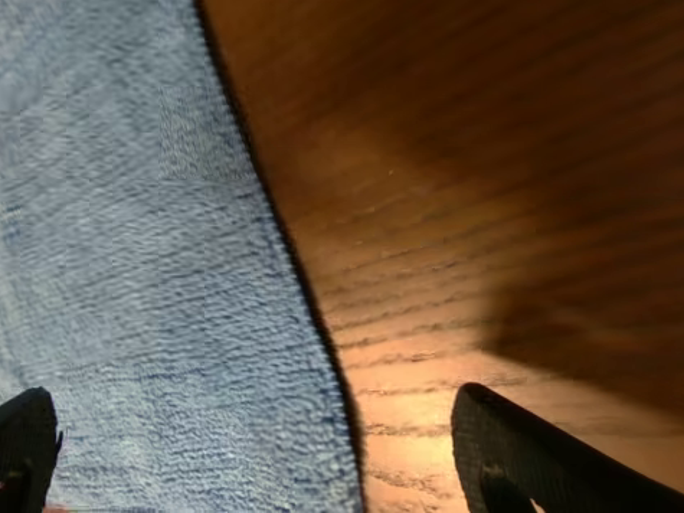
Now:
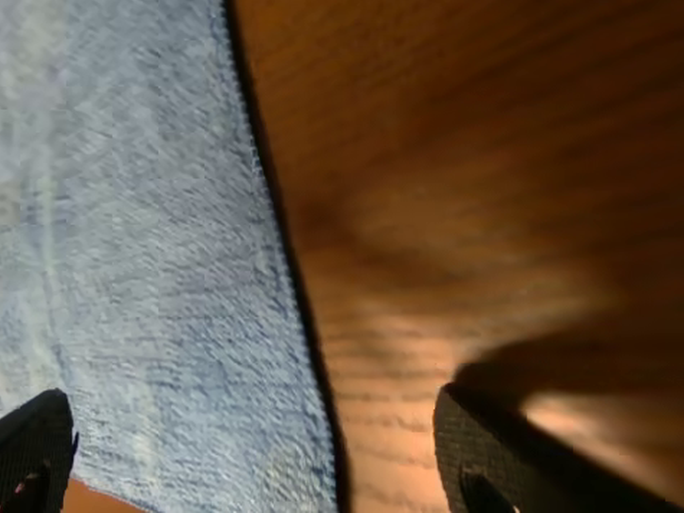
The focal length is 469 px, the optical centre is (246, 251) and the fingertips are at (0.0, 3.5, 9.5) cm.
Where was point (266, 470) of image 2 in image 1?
[276, 434]
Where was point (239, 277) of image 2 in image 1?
[231, 252]
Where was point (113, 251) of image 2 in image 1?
[81, 254]
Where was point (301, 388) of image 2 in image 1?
[305, 346]
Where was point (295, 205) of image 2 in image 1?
[278, 176]
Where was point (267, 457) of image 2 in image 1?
[275, 421]
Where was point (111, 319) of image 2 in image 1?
[84, 325]
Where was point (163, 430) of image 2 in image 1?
[158, 423]
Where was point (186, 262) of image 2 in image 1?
[170, 250]
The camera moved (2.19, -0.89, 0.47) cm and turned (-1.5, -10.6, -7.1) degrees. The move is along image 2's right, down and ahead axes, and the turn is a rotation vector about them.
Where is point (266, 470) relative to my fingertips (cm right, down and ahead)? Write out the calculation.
In image 1: (276, 434)
Lens distortion: small
Corrected for the turn = (276, 434) rotated by (1.5, 10.6, 7.1) degrees = (341, 432)
Parallax in x = 341 - 266 = 75 px
Pixels from centre = 341 - 246 = 95 px
Depth = (focal length × move right - pixels from centre × move ahead) / parallax = (469 × 2.19 - 95 × 0.47) / 75 = (1027.11 - 44.65) / 75 = 982.46 / 75 = 13.1 cm
Right of the camera = (x - centre x) × depth / focal length = (266 - 246) × 13.1 / 469 = 0.6 cm
Down from the camera = (y - centre y) × depth / focal length = (470 - 251) × 13.1 / 469 = 6.1 cm
From the fingertips = (right, down, depth) - fingertips = (0.6, 6.1, 13.1) - (0.0, 3.5, 9.5) = (0.6, 2.6, 3.6) cm
Between the fingers? no
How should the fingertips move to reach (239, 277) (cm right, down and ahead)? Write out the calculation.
In image 1: (231, 252)
Lens distortion: small
Corrected for the turn = (231, 252) rotated by (1.5, 10.6, 7.1) degrees = (319, 243)
Parallax in x = 319 - 239 = 80 px
Pixels from centre = 319 - 246 = 73 px
Depth = (focal length × move right - pixels from centre × move ahead) / parallax = (469 × 2.19 - 73 × 0.47) / 80 = (1027.11 - 34.31) / 80 = 992.8 / 80 = 12.4 cm
Right of the camera = (x - centre x) × depth / focal length = (239 - 246) × 12.4 / 469 = -0.2 cm
Down from the camera = (y - centre y) × depth / focal length = (277 - 251) × 12.4 / 469 = 0.7 cm
From the fingertips = (right, down, depth) - fingertips = (-0.2, 0.7, 12.4) - (0.0, 3.5, 9.5) = (-0.2, -2.8, 2.9) cm
Between the fingers? no
